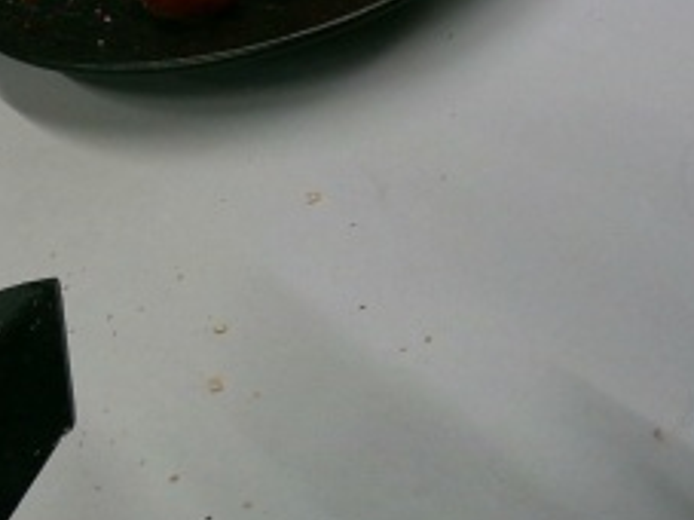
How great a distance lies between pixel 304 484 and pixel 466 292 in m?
0.050

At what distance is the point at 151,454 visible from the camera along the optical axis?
13.1 cm

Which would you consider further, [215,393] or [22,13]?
[22,13]

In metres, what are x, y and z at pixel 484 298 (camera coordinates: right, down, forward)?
(0.028, 0.008, 0.138)

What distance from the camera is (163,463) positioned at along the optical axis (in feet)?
0.425

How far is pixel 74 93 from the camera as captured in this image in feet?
0.659

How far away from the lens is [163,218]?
0.165 m

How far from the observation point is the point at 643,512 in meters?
0.111

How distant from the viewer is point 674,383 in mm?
122

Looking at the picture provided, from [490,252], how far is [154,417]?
7.8 centimetres

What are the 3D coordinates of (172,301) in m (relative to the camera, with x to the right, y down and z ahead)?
(-0.040, 0.009, 0.151)

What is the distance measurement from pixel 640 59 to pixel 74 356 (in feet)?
0.504

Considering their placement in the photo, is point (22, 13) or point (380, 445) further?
point (22, 13)

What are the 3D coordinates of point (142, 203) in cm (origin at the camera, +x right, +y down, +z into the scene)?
(-5.3, -1.5, 17.0)

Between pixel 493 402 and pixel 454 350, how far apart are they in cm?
1.3

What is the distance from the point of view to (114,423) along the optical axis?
136 mm

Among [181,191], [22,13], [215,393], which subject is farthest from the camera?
[22,13]

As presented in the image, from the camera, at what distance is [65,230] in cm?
16.9

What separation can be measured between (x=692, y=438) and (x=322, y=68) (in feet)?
0.422

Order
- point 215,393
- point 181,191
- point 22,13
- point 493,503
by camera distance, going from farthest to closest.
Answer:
point 22,13, point 181,191, point 215,393, point 493,503

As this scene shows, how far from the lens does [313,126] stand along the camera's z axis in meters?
0.174

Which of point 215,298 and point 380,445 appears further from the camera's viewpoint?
point 215,298

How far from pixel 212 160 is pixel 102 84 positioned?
0.056m
